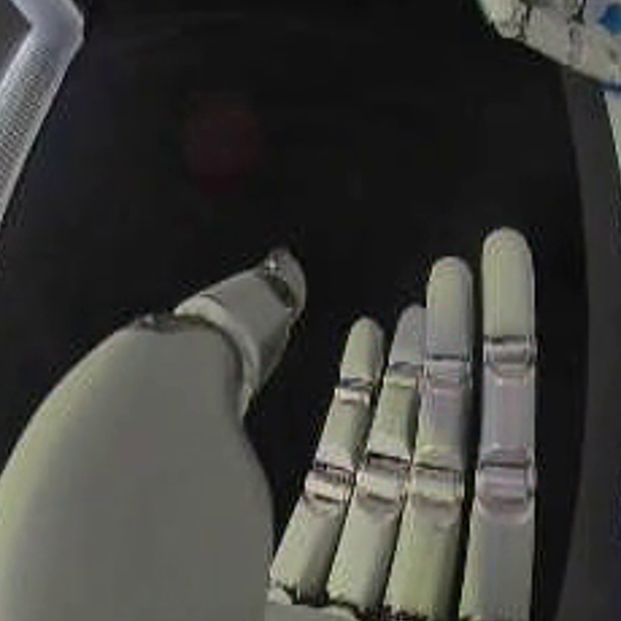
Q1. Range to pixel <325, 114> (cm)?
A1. 85.4 cm

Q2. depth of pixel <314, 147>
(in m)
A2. 0.827 m

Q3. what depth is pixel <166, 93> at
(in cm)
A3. 105.2 cm

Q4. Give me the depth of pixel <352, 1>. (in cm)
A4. 98.1 cm

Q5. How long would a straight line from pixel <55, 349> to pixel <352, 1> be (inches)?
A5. 45.3 in

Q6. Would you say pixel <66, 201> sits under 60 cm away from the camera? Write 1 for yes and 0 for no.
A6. 0

